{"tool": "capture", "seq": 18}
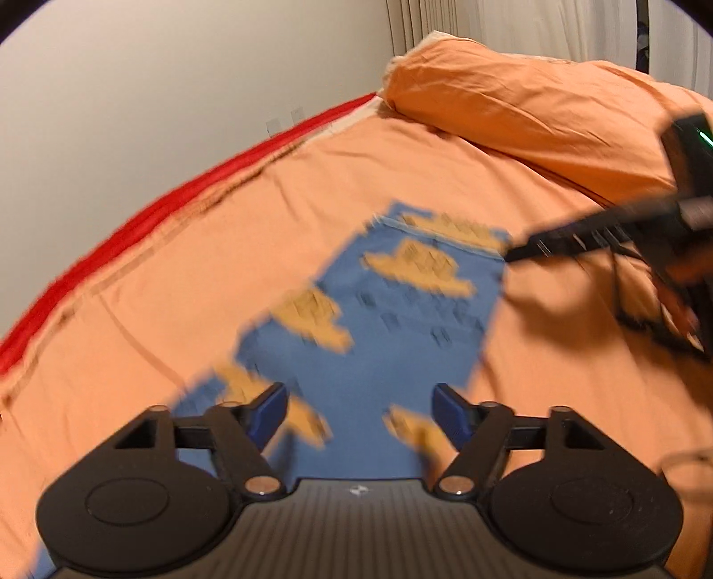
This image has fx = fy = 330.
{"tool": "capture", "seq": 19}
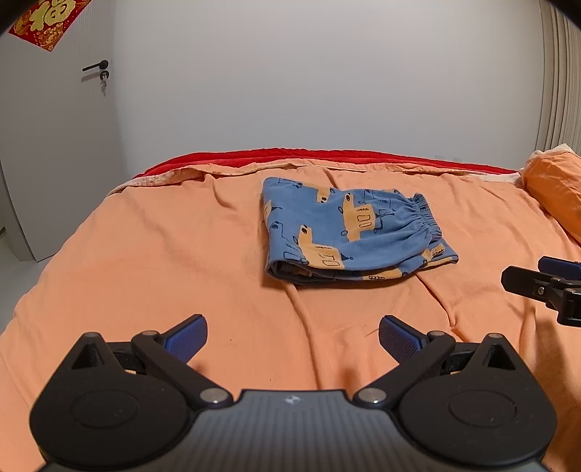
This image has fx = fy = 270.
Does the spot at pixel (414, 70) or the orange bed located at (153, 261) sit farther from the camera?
The spot at pixel (414, 70).
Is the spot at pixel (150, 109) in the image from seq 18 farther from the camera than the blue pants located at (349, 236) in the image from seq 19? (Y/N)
Y.
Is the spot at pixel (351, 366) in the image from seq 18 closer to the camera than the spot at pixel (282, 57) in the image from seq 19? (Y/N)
Y.
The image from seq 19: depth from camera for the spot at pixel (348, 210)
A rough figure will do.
0.34 metres.
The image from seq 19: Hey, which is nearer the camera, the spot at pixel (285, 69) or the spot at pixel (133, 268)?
The spot at pixel (133, 268).
